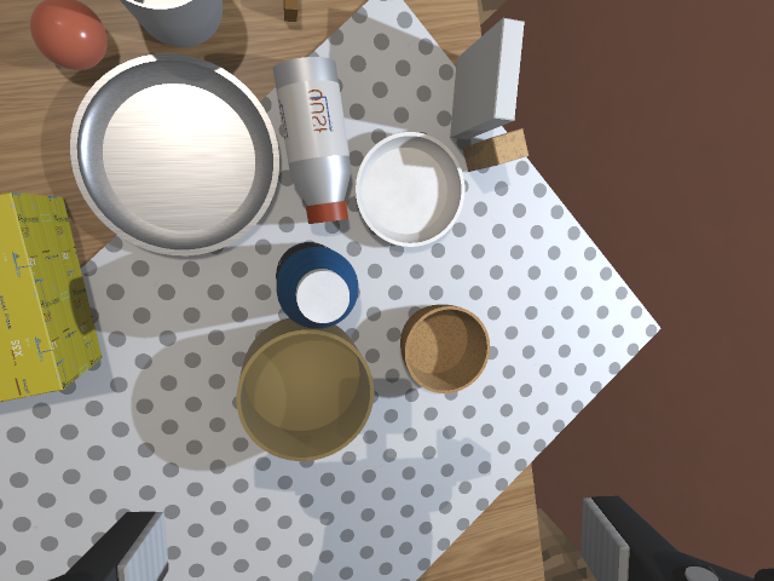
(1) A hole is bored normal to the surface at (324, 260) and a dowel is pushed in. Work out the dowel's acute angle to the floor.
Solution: 29°.
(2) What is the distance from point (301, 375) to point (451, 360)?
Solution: 12.7 cm.
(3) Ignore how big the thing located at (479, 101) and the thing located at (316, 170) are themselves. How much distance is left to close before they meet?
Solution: 8.7 cm.
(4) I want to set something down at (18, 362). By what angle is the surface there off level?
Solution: 0°.
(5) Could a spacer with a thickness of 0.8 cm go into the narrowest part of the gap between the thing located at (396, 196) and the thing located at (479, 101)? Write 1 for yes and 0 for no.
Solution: 1
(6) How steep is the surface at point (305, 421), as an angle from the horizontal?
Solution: 0°.
